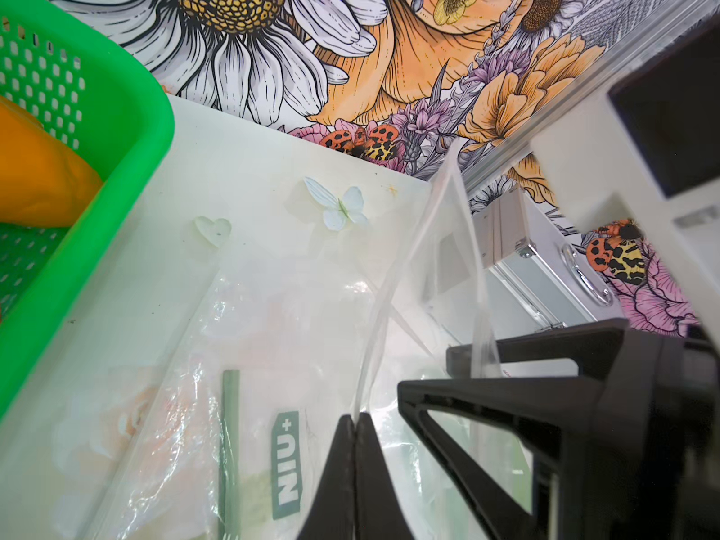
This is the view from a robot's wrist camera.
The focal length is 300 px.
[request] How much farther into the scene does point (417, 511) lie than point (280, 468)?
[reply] Roughly 5.4 centimetres.
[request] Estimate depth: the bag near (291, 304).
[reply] Roughly 31.7 centimetres.
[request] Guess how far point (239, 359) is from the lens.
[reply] Roughly 26.1 centimetres.
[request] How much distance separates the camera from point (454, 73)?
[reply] Roughly 44.4 centimetres.
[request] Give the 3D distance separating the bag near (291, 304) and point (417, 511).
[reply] Roughly 22.4 centimetres.
